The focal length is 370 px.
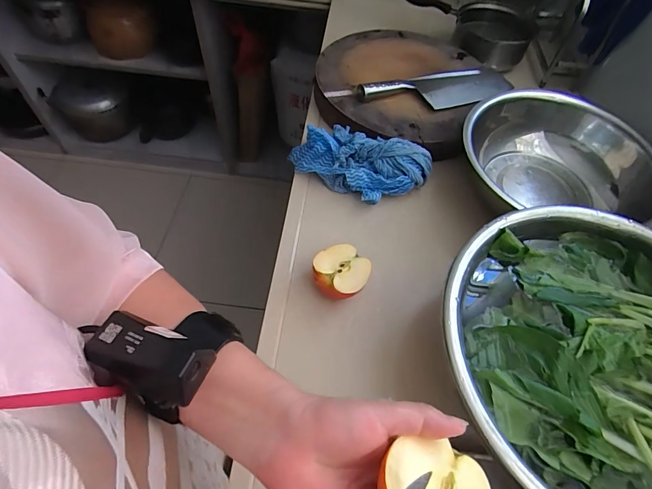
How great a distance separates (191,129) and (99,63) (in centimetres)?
38.3

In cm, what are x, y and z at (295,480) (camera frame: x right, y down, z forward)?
(-1.8, 13.7, 21.6)

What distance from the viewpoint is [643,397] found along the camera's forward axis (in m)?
0.399

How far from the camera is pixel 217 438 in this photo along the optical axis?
9.26 inches

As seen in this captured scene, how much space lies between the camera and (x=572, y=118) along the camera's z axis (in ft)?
2.133

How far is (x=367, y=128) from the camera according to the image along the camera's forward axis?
0.664 metres

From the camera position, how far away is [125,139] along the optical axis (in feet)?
5.197

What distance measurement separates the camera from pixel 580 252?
0.495 meters

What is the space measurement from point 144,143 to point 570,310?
165.5 centimetres

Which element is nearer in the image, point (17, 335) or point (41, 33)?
point (17, 335)

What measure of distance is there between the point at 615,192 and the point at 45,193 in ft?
2.435

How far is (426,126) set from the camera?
678 millimetres

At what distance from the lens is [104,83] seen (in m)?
1.399

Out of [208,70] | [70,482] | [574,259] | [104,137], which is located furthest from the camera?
[104,137]

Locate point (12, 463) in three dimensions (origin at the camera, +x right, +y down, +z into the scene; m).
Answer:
(-0.114, 0.080, 0.136)

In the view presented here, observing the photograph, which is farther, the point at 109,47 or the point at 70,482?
the point at 109,47

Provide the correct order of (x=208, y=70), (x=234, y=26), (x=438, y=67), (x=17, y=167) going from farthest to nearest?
(x=208, y=70), (x=234, y=26), (x=438, y=67), (x=17, y=167)

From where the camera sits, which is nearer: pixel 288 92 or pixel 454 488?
pixel 454 488

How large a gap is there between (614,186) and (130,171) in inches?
68.61

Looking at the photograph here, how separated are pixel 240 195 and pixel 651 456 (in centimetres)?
161.6

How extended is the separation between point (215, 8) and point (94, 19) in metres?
0.417

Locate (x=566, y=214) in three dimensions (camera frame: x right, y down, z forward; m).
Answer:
(0.318, -0.039, 0.493)

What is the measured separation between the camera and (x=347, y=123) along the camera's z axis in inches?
26.66
